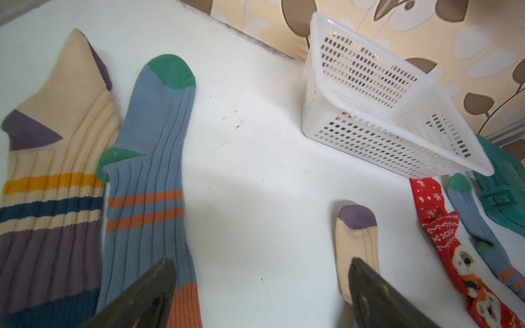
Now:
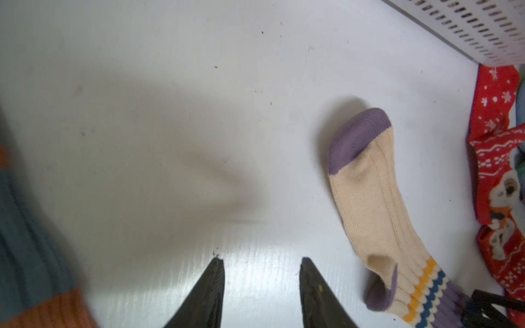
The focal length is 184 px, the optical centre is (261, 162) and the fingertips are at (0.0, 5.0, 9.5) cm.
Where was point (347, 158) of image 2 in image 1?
[348, 224]
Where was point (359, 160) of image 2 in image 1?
[355, 230]
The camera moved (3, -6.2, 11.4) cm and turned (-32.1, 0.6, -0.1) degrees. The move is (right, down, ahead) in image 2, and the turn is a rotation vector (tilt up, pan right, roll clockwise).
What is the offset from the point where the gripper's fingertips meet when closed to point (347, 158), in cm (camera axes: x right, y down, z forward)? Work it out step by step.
Same point in image 1: (348, 224)
Lens distortion: small, but non-square pixels can throw off triangulation
Depth ≈ 15.0 cm
Right of the camera = (x − centre x) × depth / focal length = (347 − 261) × 15.0 / 184 = 7.0 cm
Down from the camera = (y − centre y) × depth / focal length = (158 − 162) × 15.0 / 184 = -0.3 cm
From the fingertips = (right, down, depth) − fingertips = (7.0, -0.3, 15.0) − (0.0, 5.0, 9.5) = (7.0, -5.3, 5.5) cm
Between the fingers? no
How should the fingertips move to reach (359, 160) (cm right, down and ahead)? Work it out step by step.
Same point in image 1: (355, 230)
Lens distortion: small, but non-square pixels can throw off triangulation
Depth ≈ 15.4 cm
Right of the camera = (x − centre x) × depth / focal length = (359 − 261) × 15.4 / 184 = 8.2 cm
Down from the camera = (y − centre y) × depth / focal length = (160 − 162) × 15.4 / 184 = -0.2 cm
From the fingertips = (right, down, depth) − fingertips = (8.2, -0.2, 15.4) − (0.0, 5.0, 9.5) = (8.2, -5.2, 5.9) cm
Between the fingers? no
